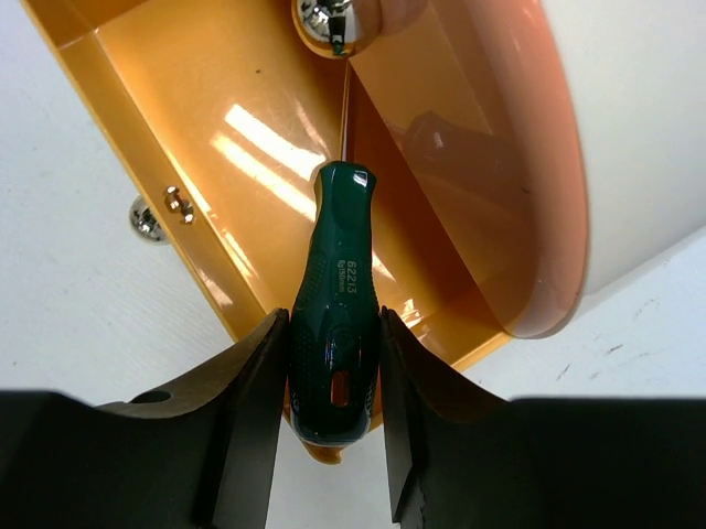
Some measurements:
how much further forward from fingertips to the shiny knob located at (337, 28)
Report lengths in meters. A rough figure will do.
0.03 m.
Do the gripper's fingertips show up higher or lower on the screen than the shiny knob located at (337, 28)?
Lower.
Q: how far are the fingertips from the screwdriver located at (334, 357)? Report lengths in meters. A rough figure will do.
0.02 m.
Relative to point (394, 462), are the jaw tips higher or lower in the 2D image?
Higher.
